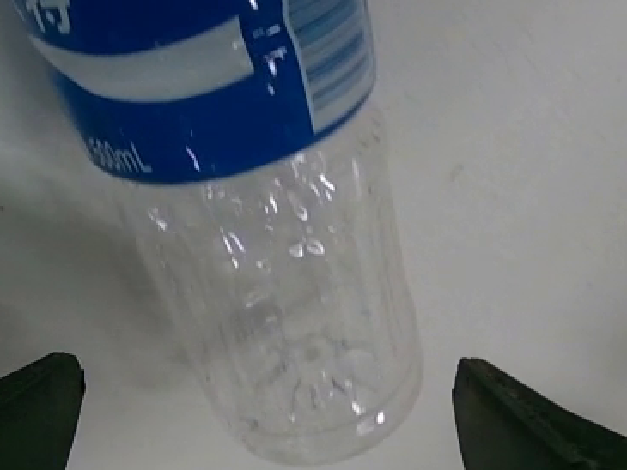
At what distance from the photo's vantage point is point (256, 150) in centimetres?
12.3

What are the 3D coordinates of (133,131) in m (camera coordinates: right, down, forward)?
(-0.032, -0.018, 0.120)

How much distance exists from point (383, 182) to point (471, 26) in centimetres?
5.5

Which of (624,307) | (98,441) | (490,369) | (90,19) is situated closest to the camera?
(90,19)

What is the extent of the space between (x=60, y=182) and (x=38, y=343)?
5.0cm

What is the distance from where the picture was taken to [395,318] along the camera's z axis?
10.28 inches

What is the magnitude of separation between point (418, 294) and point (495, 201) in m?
0.046

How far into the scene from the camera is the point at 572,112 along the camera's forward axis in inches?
10.20

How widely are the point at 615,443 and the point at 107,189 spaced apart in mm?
135

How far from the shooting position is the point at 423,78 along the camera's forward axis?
215mm

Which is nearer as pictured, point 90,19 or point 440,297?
point 90,19

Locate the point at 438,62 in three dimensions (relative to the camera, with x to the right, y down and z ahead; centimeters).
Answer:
(3.9, -5.3, 21.6)

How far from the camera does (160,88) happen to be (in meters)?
0.113

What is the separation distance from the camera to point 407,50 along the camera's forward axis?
0.208 metres

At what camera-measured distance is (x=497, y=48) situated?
0.225 meters

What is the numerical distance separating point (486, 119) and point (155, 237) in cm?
12.3

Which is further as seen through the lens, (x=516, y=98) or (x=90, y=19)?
(x=516, y=98)

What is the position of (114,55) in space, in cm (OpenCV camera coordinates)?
(-3.2, -2.9, 11.1)

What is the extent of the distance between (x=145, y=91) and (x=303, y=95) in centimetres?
2.7

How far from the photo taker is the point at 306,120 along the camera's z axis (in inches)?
4.88

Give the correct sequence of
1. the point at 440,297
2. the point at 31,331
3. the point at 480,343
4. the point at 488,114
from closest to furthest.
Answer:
the point at 31,331
the point at 488,114
the point at 440,297
the point at 480,343

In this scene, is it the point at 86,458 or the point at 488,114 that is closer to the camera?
the point at 86,458

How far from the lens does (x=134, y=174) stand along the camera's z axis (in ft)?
0.417
